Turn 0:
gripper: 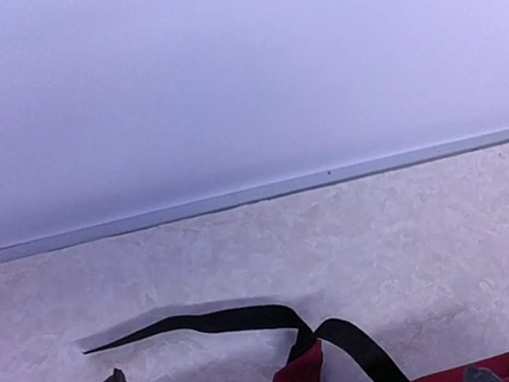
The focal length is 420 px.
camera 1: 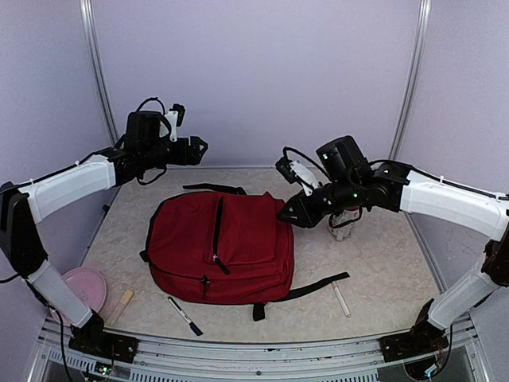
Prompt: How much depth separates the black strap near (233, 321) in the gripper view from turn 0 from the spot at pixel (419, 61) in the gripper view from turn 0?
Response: around 7.6 cm

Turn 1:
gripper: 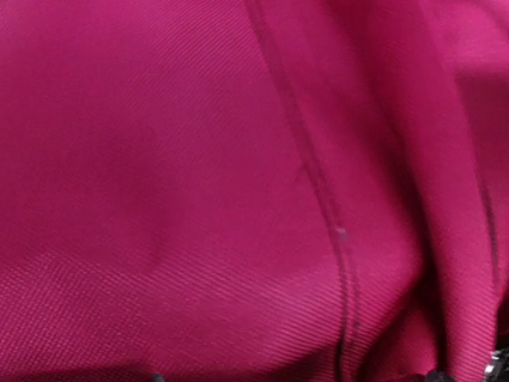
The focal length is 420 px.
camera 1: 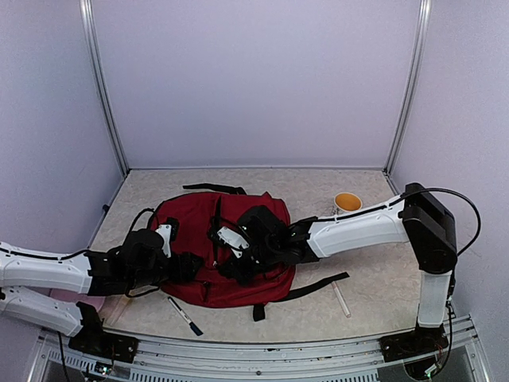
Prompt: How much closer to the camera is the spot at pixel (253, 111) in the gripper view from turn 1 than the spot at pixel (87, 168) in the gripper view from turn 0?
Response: 30.3 cm

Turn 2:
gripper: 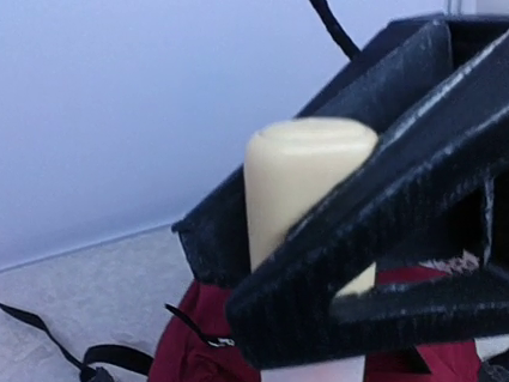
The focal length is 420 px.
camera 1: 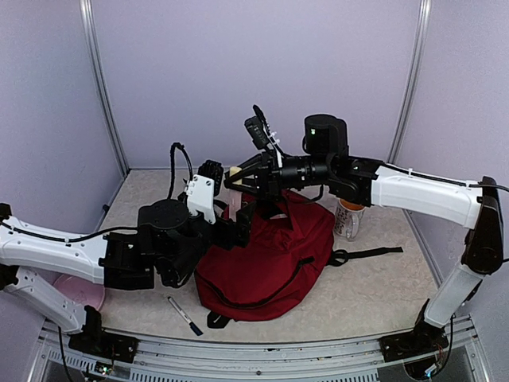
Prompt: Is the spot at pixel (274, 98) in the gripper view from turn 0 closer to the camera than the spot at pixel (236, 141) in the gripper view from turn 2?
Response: yes

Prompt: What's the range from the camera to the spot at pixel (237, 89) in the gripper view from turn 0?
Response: around 42.1 cm

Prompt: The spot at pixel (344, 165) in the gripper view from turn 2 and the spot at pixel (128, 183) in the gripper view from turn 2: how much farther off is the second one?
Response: around 58.3 cm

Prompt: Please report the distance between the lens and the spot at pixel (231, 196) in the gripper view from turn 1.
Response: around 11.0 cm

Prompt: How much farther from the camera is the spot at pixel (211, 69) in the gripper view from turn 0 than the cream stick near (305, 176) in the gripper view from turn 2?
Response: 32.8 cm

